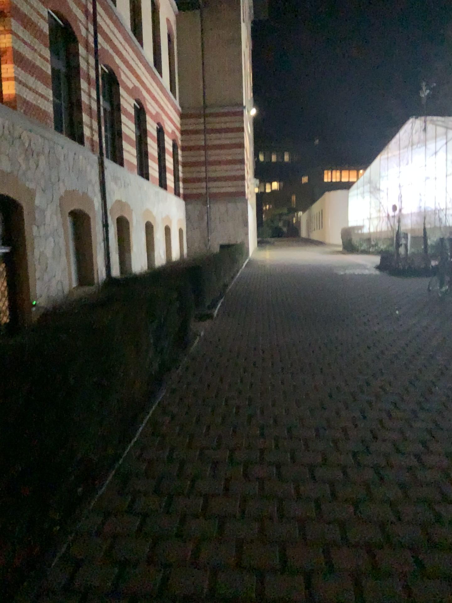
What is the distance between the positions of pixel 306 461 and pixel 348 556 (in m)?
0.89

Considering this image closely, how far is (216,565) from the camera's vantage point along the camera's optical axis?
2150mm

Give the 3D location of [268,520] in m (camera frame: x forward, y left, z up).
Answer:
(2.50, -0.22, -1.12)

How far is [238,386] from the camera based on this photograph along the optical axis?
4.54m

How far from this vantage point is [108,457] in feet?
10.5

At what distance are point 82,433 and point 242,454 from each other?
101 centimetres

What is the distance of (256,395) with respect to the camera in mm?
4281

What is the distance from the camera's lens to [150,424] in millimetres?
3705

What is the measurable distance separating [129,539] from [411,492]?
151cm

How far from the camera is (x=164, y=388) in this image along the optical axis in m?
4.52

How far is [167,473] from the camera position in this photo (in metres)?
2.98

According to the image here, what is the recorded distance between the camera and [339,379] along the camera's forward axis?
15.4 ft

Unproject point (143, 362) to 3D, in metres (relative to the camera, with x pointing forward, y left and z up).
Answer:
(4.50, 0.73, -0.61)

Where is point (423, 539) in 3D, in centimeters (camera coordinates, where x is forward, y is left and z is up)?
(232, -92, -113)

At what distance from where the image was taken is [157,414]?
12.8ft

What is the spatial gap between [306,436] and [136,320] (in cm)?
172

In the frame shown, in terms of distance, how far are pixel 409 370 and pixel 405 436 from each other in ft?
5.18
